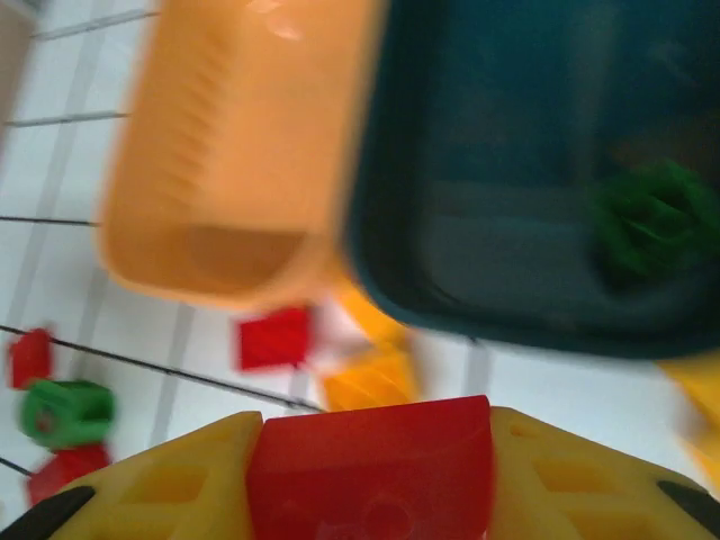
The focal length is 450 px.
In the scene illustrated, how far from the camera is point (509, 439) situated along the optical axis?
0.246 ft

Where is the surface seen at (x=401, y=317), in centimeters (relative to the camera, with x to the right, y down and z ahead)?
(1.6, 1.7, 17.1)

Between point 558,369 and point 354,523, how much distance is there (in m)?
0.161

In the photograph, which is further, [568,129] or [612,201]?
[568,129]

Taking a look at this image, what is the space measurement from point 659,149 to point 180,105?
28.7 cm

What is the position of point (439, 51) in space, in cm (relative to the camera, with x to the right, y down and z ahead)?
(4.6, -12.9, 25.6)

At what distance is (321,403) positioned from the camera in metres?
0.250

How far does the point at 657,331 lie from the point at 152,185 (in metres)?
0.295

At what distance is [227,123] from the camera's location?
32.2 cm

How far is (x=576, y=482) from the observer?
7.0 centimetres

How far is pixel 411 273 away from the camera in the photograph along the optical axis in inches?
9.10

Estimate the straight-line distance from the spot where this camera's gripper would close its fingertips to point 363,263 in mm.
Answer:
101

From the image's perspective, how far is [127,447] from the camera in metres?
0.302

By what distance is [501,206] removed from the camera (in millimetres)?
227

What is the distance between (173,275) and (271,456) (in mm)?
233

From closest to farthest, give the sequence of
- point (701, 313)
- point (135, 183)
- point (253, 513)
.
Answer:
1. point (253, 513)
2. point (701, 313)
3. point (135, 183)

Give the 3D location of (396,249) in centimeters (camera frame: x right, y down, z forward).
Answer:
(1.9, -1.3, 22.9)

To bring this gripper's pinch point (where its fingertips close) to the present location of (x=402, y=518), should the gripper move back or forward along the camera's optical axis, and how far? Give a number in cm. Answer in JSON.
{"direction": "back", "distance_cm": 2.1}

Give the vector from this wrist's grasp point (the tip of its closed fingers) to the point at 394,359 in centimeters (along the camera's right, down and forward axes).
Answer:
(1.5, 0.6, 12.2)

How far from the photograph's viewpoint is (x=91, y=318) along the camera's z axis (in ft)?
1.129

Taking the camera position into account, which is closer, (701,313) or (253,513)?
(253,513)

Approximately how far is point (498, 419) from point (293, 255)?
0.680 feet

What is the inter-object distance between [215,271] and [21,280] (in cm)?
22.8

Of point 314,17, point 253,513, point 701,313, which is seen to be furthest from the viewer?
point 314,17

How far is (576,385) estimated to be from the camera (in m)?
0.200

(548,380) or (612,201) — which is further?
(548,380)

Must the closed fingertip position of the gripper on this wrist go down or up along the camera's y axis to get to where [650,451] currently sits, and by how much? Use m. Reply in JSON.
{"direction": "down", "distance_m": 0.039}
